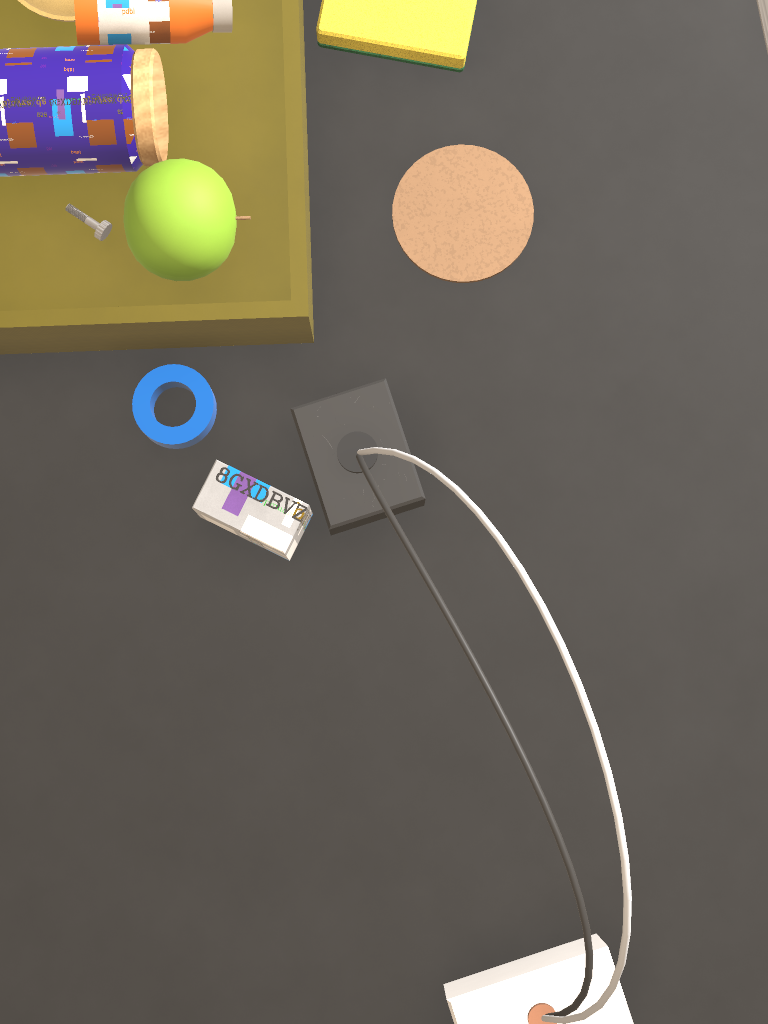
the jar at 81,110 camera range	104.1 cm
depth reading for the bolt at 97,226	110.5 cm
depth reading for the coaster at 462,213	111.5 cm
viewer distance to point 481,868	106.1 cm
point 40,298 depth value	110.9 cm
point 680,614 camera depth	108.2 cm
